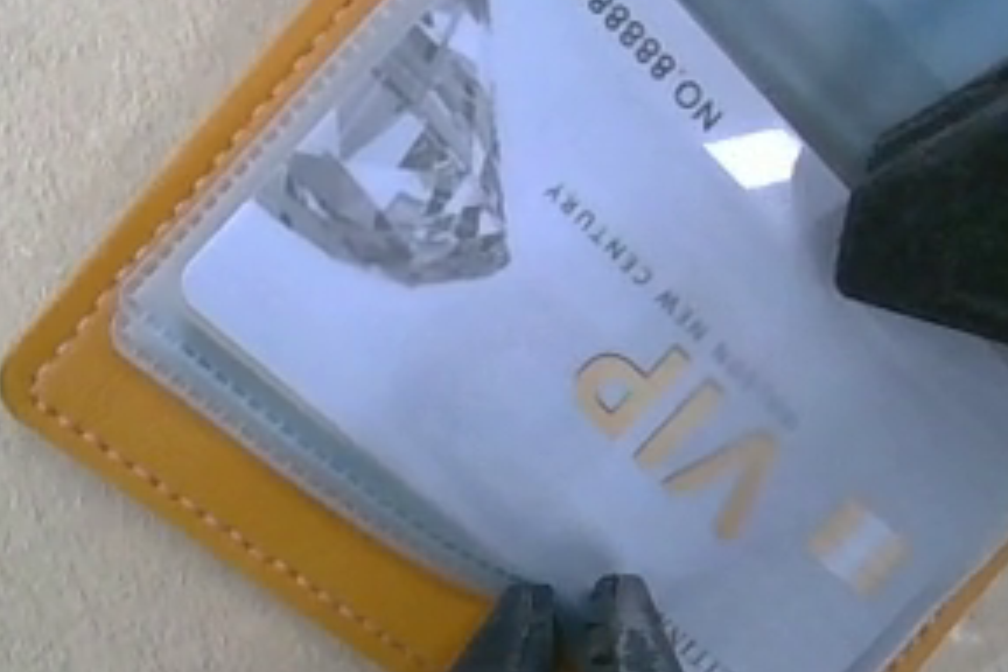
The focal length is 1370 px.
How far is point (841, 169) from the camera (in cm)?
15.0
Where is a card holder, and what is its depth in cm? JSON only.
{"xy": [474, 309], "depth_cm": 14.3}
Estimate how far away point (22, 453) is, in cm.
14.1
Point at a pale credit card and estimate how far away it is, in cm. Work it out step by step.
Location: (537, 257)
Edge pixels: (338, 64), (928, 612)
Size in the image = sqrt((928 - 338)^2 + (612 - 64)^2) = 805 px
True size ≈ 9.1 cm
Distance = focal length * true size / size in the image = 1370 * 9.1 / 805 = 15.5 cm
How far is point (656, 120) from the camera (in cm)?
14.5
